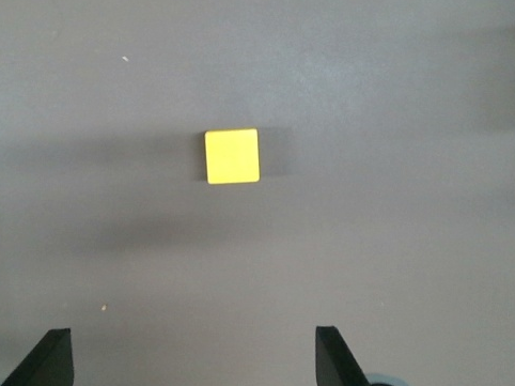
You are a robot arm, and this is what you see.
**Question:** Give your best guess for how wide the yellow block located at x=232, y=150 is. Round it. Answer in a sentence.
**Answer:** Side to side, the width of the yellow block located at x=232, y=150 is about 2 inches.

